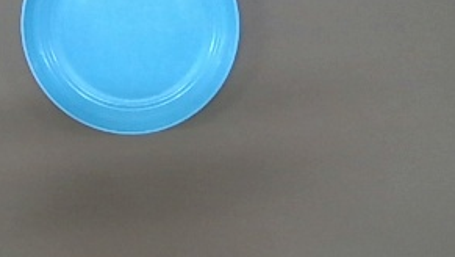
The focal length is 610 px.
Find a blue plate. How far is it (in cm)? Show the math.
Position in the image: (132, 22)
Endpoints: (22, 25), (238, 25)
Size in the image = 238 − 22 = 216 px
Actual size ≈ 19.5 cm
Distance from the camera = focal length × actual size ÷ size in the image = 610 × 19.5 ÷ 216 = 55.1 cm
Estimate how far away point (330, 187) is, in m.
0.603
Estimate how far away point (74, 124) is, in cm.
58.6
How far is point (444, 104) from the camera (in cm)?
59.1
